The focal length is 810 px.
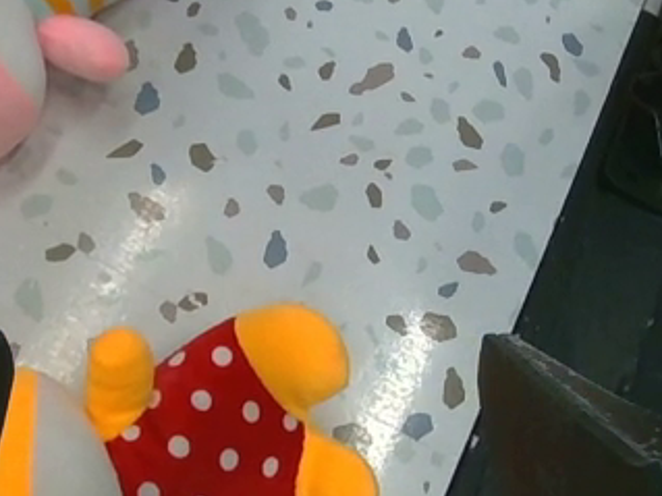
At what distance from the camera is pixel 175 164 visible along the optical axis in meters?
0.402

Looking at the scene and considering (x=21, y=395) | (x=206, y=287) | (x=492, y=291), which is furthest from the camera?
(x=492, y=291)

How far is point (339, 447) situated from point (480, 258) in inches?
5.46

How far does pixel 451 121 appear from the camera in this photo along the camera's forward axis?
0.446 metres

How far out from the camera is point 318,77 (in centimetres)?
43.6

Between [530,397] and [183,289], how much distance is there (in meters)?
0.280

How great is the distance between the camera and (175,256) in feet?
1.270

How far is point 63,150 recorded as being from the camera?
1.282 feet

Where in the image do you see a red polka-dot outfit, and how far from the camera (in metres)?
[154,470], 0.289 metres

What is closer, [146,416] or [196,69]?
[146,416]

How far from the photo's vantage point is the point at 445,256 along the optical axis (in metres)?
0.419

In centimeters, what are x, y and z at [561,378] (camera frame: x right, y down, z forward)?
(3.3, 1.8, 11.7)

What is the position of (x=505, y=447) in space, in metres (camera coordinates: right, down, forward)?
(0.028, 0.032, 0.133)

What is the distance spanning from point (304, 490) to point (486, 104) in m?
0.240

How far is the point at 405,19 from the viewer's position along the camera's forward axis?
461 mm

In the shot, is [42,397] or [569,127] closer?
[42,397]

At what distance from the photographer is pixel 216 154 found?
1.341ft

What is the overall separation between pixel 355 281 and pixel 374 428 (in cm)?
7.1
